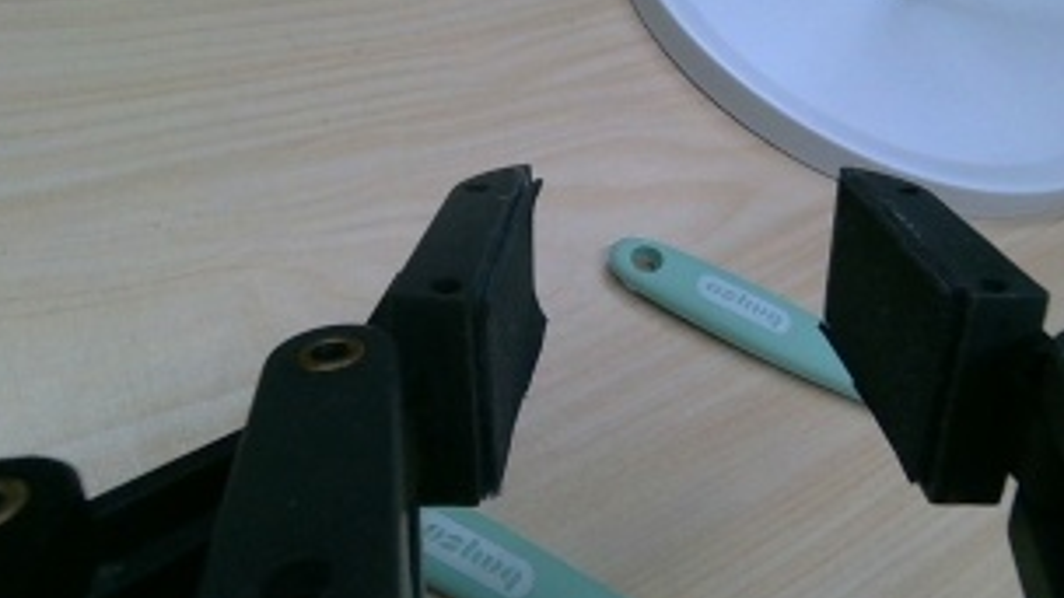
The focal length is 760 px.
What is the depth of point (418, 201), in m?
0.189
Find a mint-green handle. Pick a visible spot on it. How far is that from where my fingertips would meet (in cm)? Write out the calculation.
Where the fingertips would meet: at (704, 244), depth ≈ 11.2 cm
Mint-green handle: at (691, 288), depth ≈ 18.5 cm
Forward = object depth - fingertip depth = 18.5 - 11.2 = 7.3 cm
Right of the fingertips ≈ 0.3 cm
Down from the fingertips ≈ 1.2 cm
Distance = sqrt(forward^2 + right^2 + down^2) = sqrt(7.3^2 + 0.3^2 + 1.2^2) = 7.4 cm
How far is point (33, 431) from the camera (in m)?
0.139
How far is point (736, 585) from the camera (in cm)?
15.6
